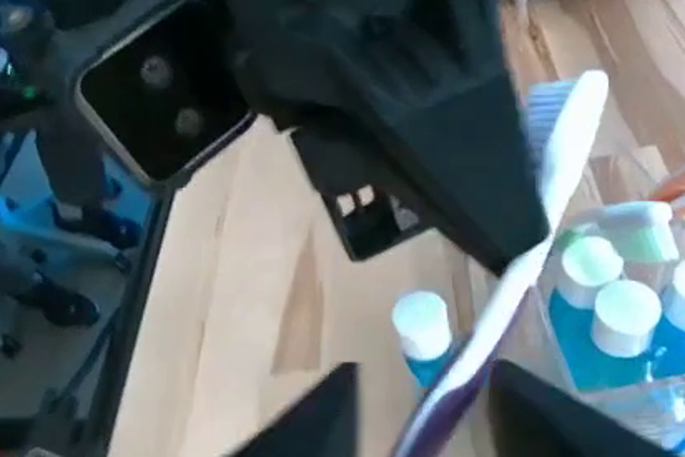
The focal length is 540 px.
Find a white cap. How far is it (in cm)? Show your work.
Position in the image: (625, 303)
Endpoints: (609, 355), (638, 282)
Apparent size = sqrt((638 - 609)^2 + (355 - 282)^2) = 79 px
True size: about 2.9 cm
Depth = focal length * true size / apparent size = 540 * 2.9 / 79 = 19.8 cm
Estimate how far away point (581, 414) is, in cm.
7.9
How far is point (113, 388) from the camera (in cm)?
34.7
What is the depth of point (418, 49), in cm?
11.1
